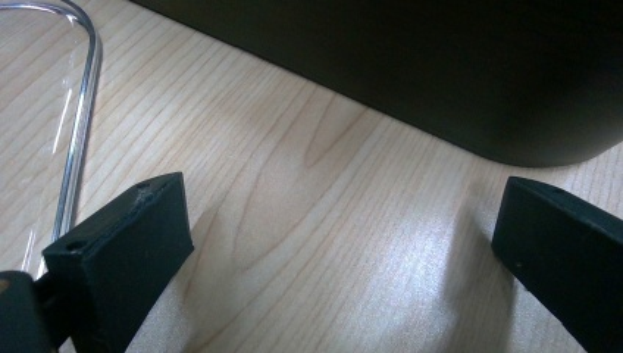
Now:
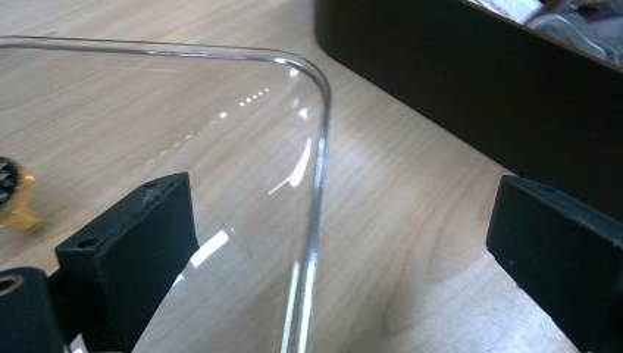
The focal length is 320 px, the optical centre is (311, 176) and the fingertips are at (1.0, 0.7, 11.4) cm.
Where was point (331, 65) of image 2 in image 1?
[107, 0]
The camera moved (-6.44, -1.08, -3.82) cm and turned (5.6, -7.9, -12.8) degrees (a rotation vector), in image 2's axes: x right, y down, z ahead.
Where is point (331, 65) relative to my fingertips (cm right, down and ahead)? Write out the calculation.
Same point in image 1: (107, 0)
Lens distortion: small
With the camera's turn undone = (107, 0) rotated by (-5.6, 7.9, 12.8) degrees = (207, 17)
Parallax in x = 207 − 331 = -124 px
Pixels from centre = 207 − 311 = -104 px
Depth = (focal length × move right − pixels from centre × move ahead) / parallax = (320 × (-6.44) − (-104) × (-3.82)) / (-124) = (-2060.8 − 397.28) / (-124) = -2458.08 / (-124) = 19.8 cm
Right of the camera = (x − centre x) × depth / focal length = (331 − 311) × 19.8 / 320 = 1.2 cm
Down from the camera = (y − centre y) × depth / focal length = (65 − 176) × 19.8 / 320 = -6.9 cm
From the fingertips = (right, down, depth) − fingertips = (1.2, -6.9, 19.8) − (1.0, 0.7, 11.4) = (0.2, -7.6, 8.4) cm
Would closing now pinch that exact spot? no
